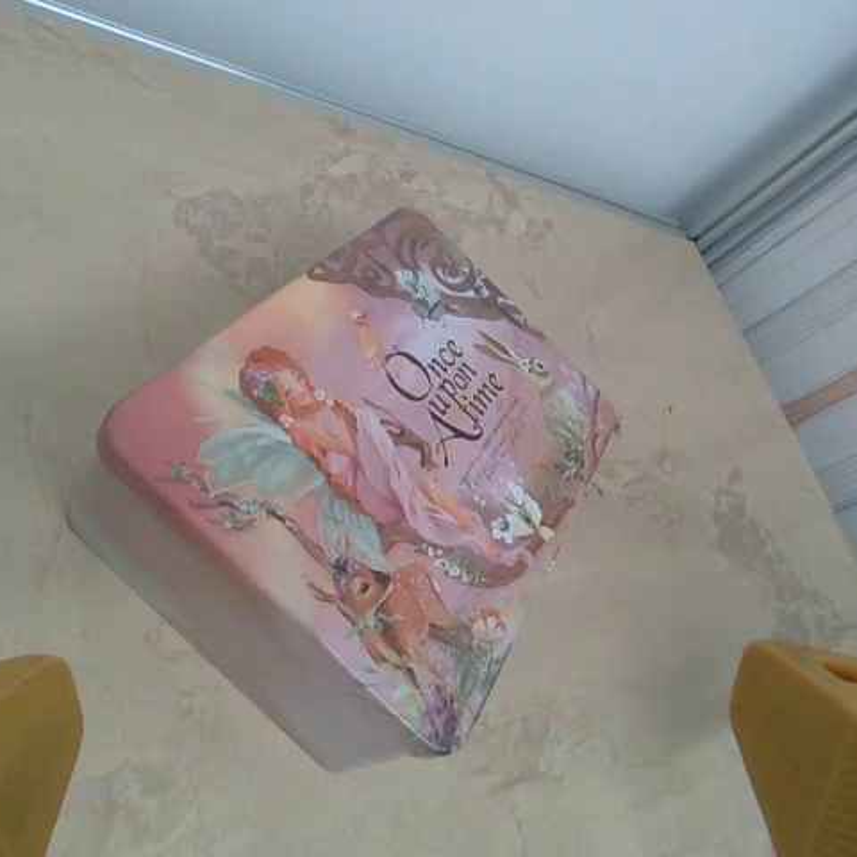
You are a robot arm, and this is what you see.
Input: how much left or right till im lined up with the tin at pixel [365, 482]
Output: 14 millimeters left
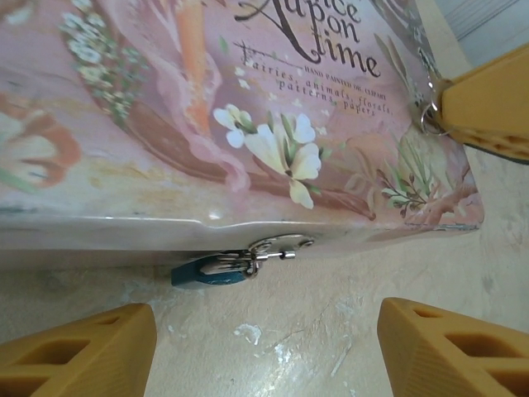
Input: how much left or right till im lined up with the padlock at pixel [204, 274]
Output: 21 millimeters left
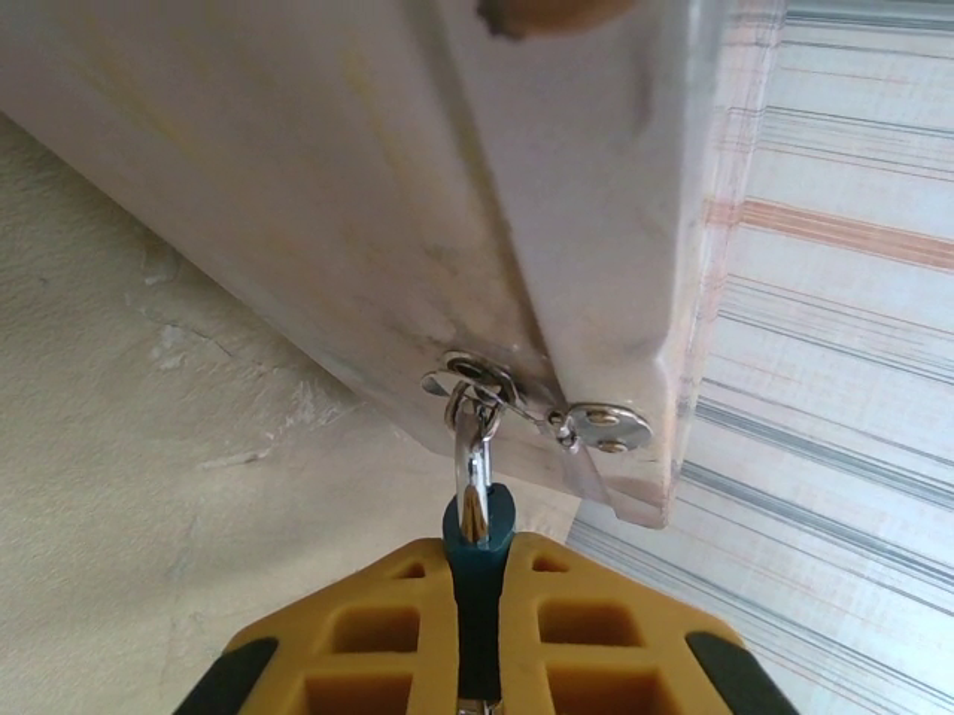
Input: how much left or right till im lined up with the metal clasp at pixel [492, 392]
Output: 2 millimeters right
